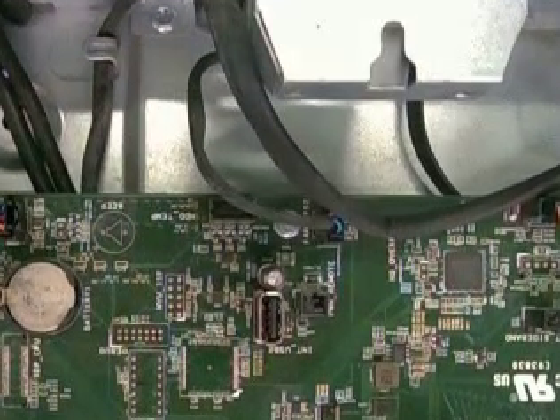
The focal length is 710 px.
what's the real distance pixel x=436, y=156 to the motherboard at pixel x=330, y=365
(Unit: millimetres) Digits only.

74

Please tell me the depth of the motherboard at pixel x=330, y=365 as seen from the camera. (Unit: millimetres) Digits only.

205

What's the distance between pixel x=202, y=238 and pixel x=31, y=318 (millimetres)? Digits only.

54

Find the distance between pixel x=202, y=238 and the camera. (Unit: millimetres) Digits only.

205

